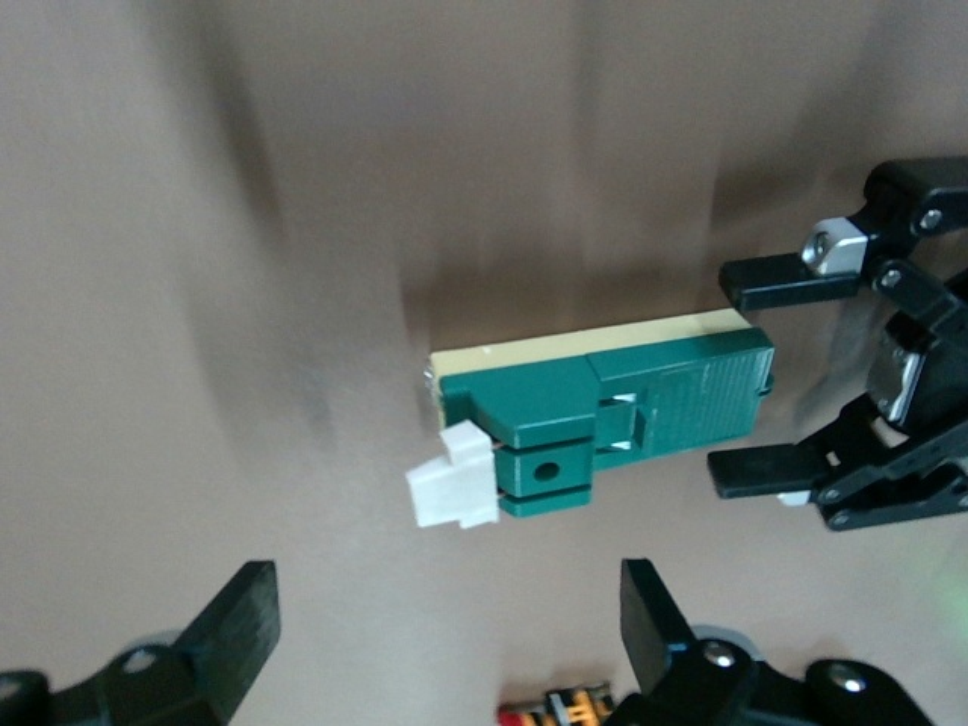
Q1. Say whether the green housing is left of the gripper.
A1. No

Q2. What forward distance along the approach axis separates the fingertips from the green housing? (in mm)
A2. 21 millimeters

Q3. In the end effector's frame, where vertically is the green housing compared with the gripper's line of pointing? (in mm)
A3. 41 millimeters up

